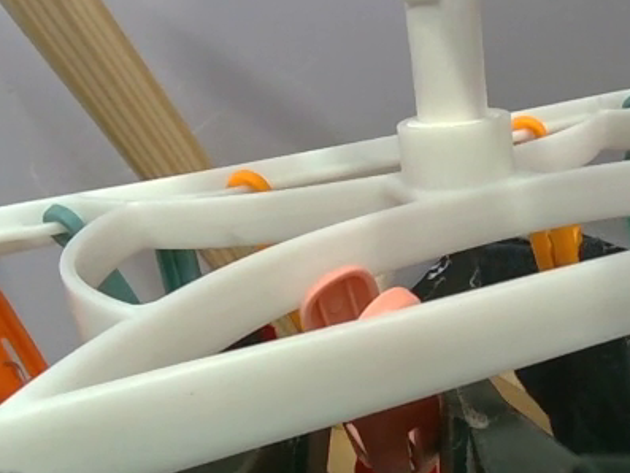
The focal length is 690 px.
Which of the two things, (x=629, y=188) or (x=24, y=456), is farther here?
(x=629, y=188)

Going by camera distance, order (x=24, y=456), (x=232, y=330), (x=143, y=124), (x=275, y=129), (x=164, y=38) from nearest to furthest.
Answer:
(x=24, y=456)
(x=232, y=330)
(x=143, y=124)
(x=164, y=38)
(x=275, y=129)

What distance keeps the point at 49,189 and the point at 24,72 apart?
0.286 feet

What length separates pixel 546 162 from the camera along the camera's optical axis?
0.154m

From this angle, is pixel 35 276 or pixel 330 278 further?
pixel 35 276

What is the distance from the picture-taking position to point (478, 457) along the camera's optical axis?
0.266ft

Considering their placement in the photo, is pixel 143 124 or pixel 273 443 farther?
pixel 143 124

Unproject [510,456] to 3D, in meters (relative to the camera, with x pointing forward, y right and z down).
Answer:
(0.080, 0.024, 0.027)

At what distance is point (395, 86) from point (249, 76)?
17.5 centimetres

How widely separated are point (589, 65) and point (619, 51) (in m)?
0.040

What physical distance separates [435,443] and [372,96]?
62.3cm

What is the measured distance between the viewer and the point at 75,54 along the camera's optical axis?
0.448 meters

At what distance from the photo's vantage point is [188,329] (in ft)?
0.373

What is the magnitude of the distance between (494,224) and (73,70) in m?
0.381

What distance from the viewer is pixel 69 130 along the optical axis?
0.560 metres

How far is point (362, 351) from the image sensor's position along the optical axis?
9.2cm

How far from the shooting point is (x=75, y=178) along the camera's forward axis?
57.3 centimetres

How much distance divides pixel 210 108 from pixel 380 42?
19.8 cm

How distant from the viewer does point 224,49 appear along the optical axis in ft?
2.023

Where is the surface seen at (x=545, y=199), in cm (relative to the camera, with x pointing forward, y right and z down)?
(13.3, 4.6, -0.8)

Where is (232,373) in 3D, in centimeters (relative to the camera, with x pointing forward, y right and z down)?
(9.0, -1.0, 1.8)

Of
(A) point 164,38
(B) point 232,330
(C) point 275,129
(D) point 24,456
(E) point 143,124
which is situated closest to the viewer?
(D) point 24,456

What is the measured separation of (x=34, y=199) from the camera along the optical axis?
1.831ft
